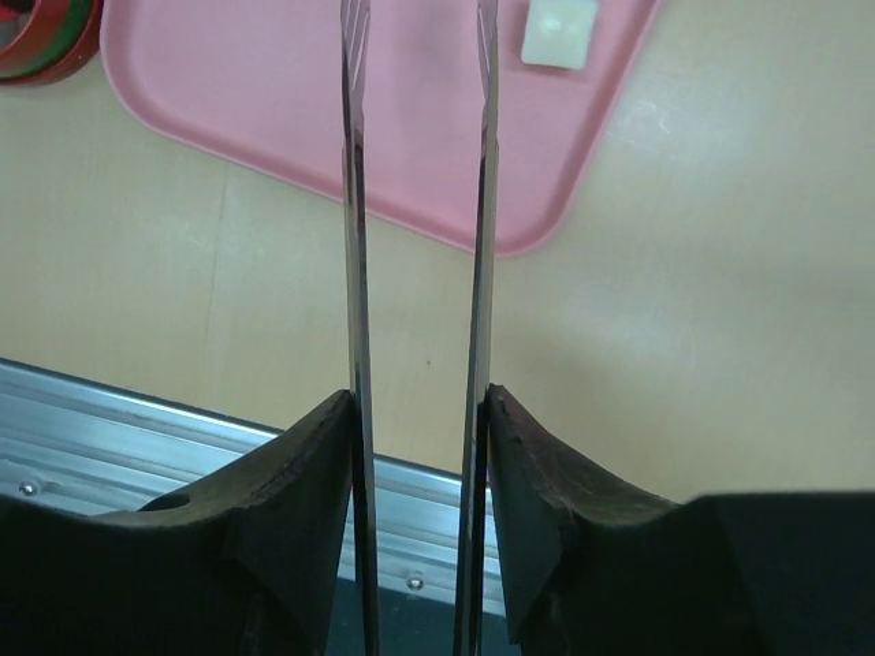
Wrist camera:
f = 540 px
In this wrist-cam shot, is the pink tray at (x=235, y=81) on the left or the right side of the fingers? Left.
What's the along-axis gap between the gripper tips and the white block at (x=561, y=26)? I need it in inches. 6.0 inches.
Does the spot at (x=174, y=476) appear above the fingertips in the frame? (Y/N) N.
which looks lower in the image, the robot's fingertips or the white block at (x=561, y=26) The robot's fingertips.
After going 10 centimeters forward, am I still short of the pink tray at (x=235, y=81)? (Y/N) Y.
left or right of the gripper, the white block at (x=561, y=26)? Right.
